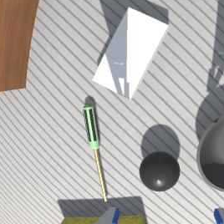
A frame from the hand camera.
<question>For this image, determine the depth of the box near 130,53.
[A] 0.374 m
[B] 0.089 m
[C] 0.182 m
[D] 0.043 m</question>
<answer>C</answer>
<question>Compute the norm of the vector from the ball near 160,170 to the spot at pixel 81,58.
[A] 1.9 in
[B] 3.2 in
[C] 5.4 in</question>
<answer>C</answer>
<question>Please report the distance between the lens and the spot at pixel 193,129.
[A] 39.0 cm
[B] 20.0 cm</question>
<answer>B</answer>
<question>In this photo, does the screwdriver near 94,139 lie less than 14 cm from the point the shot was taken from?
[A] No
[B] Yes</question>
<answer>A</answer>
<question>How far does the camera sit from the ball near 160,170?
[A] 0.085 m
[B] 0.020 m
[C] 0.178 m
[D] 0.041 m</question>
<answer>C</answer>
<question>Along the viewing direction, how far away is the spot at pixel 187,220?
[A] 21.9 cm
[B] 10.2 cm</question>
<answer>A</answer>
